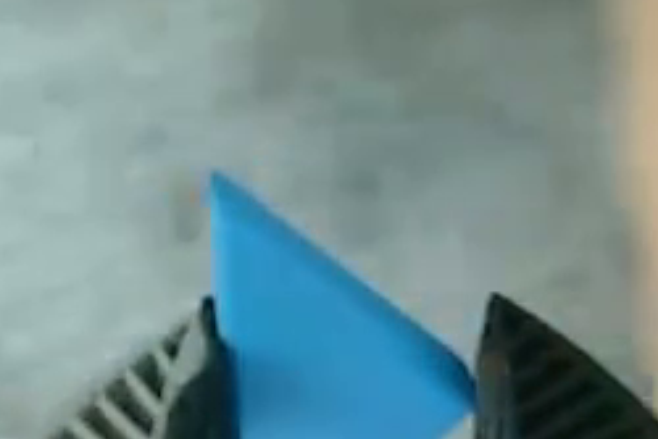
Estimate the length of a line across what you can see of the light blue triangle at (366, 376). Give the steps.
True size ≈ 2.3 cm
Edge pixels: (234, 389), (468, 367)
Size in pixels = √((468 - 234)² + (389 - 367)²) = 235 px
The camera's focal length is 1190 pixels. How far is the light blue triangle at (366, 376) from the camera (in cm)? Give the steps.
Distance from the camera = focal length × true size / size in pixels = 1190 × 2.3 / 235 = 11.6 cm
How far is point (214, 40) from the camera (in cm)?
13.9
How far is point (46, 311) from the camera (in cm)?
15.7
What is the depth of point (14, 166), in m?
0.15
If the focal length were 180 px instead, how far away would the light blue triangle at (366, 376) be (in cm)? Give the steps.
Distance from the camera = focal length × true size / size in pixels = 180 × 2.3 / 235 = 1.8 cm
